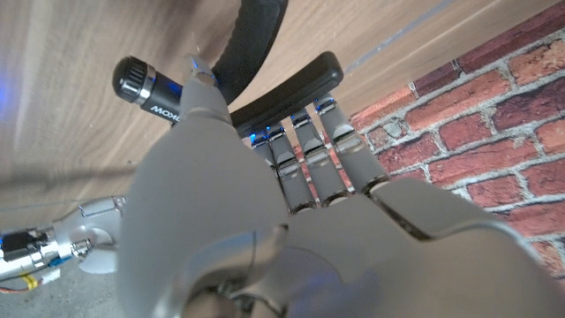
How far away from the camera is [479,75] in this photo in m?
0.445

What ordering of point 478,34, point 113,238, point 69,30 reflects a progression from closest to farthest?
point 69,30, point 113,238, point 478,34

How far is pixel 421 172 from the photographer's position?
500mm

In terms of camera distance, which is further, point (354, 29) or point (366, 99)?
point (366, 99)

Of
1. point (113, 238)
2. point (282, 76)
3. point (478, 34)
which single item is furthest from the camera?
point (478, 34)

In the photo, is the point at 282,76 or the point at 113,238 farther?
the point at 113,238

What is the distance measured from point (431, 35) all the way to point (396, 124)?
223mm

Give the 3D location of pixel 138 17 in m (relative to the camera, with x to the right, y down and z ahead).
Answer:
(-0.124, -0.119, 0.174)

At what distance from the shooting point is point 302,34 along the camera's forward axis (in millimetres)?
250

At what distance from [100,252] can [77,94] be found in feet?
0.806

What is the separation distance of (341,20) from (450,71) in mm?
407

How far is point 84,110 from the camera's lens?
0.252 m

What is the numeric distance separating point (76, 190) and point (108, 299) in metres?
0.425

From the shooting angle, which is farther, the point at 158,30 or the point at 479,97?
the point at 479,97

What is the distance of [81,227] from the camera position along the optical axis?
345 mm

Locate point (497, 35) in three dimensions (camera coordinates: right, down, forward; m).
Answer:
(0.480, -0.259, 0.431)

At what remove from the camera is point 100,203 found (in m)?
0.363

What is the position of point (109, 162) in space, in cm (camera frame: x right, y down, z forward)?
(-33.7, -0.4, 39.3)

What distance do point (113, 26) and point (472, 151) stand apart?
65.6cm

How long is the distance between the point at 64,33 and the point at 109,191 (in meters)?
0.494

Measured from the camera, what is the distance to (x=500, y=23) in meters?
0.387

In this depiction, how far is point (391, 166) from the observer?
21.15 inches

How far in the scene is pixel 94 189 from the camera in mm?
492
